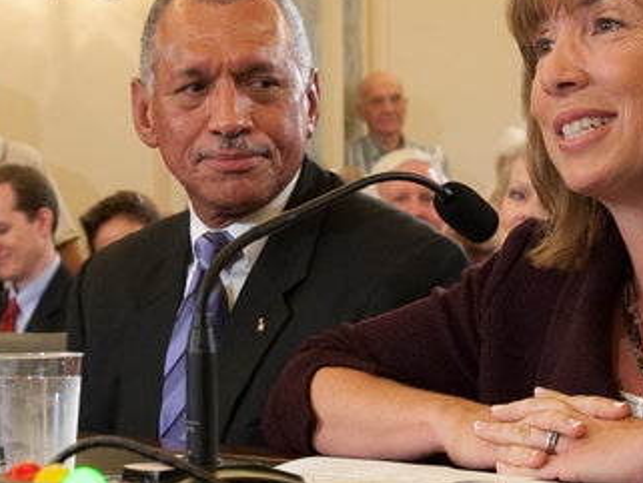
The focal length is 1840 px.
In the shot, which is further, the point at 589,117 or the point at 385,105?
the point at 385,105

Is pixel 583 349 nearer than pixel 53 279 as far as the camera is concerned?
Yes

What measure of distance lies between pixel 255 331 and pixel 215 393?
136 centimetres

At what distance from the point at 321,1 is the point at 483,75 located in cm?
90

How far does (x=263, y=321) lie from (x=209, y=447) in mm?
1402

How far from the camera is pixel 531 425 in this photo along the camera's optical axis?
6.33 ft

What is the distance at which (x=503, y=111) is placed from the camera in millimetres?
8748

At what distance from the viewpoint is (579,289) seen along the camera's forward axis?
2.32m

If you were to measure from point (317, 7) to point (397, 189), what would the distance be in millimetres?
2386

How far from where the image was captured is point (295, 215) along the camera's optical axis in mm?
1589

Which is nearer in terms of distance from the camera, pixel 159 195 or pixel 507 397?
pixel 507 397

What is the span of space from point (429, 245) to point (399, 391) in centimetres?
69

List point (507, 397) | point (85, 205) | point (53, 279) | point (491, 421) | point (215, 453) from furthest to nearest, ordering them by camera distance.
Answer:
1. point (85, 205)
2. point (53, 279)
3. point (507, 397)
4. point (491, 421)
5. point (215, 453)

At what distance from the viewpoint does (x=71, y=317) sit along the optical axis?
10.1ft

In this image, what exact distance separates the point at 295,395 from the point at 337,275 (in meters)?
0.50

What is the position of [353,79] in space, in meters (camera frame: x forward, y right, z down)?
(8.54, 0.15, -0.75)

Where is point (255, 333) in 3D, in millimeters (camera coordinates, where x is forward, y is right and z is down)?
(2807, -101, 141)

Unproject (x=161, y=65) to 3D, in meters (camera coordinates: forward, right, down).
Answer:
(3.05, -0.27, -0.29)

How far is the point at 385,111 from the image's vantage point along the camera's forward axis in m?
8.27

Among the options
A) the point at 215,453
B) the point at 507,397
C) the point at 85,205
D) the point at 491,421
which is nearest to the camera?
the point at 215,453

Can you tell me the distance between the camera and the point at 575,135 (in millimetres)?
2206

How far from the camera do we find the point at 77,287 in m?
3.12

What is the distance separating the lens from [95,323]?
3.01 metres
